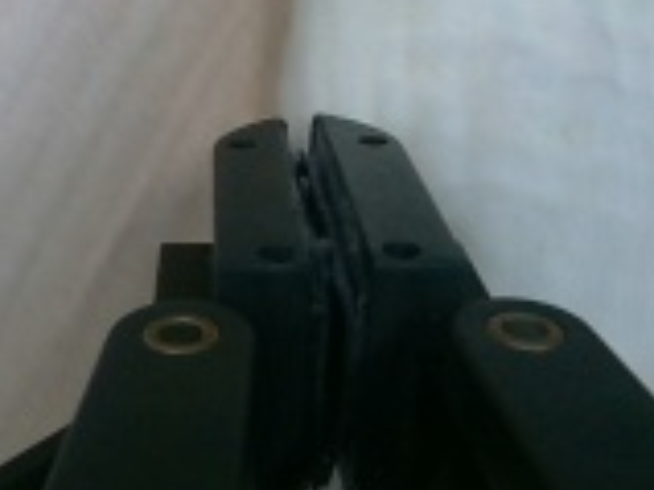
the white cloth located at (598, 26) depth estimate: 4 in.
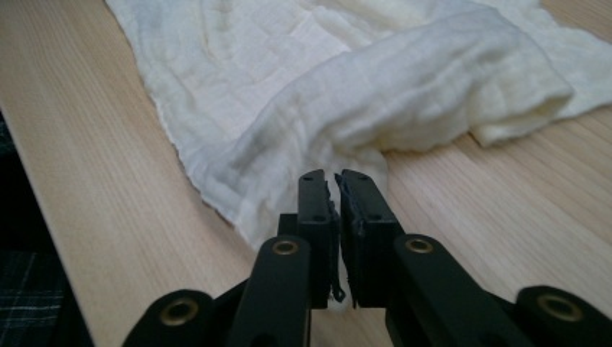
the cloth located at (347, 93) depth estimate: 5 in.
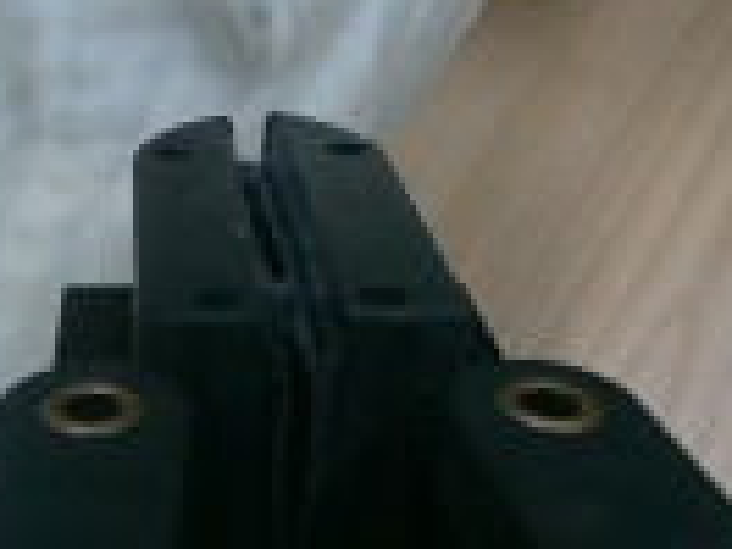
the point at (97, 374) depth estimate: 3 in.
